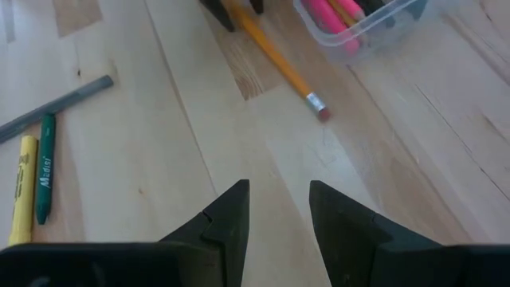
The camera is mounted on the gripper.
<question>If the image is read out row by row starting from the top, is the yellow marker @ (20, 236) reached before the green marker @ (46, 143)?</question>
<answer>no</answer>
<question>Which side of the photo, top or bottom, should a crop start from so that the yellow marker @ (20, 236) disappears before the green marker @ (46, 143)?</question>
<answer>bottom</answer>
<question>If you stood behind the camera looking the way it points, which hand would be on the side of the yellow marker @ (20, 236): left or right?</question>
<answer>left</answer>
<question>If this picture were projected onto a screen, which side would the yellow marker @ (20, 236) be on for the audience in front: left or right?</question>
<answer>left</answer>
